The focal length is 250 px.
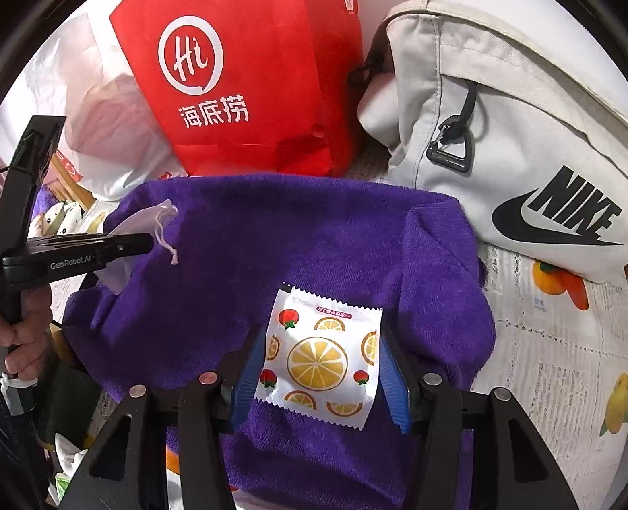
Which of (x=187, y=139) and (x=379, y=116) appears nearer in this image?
(x=379, y=116)

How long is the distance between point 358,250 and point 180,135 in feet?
0.80

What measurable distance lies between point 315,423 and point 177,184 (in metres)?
0.25

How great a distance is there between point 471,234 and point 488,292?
55 mm

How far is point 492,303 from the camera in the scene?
0.15 meters

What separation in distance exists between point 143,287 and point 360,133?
26.7cm

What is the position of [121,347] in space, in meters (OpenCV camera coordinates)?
(-0.176, 0.081, 0.163)

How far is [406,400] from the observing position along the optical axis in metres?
0.06

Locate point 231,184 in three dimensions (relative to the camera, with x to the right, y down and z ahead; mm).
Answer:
(-76, -65, 213)

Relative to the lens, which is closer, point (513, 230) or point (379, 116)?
point (513, 230)

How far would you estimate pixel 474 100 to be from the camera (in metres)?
0.11

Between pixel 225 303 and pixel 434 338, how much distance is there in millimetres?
144

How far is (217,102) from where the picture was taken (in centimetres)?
18.1

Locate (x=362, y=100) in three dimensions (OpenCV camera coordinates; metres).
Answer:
(0.040, -0.132, 0.179)

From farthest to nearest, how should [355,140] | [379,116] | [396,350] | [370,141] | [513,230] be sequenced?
[370,141] > [355,140] > [379,116] > [513,230] > [396,350]

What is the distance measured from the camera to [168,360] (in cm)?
15.4

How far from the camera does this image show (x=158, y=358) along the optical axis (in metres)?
0.16

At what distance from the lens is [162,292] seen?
19.1 cm

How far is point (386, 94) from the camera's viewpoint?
16.1 cm

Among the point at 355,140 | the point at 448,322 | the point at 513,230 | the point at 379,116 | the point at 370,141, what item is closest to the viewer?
the point at 448,322

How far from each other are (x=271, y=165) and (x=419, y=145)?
0.443ft

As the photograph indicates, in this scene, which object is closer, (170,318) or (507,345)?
(507,345)

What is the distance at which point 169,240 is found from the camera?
0.744ft
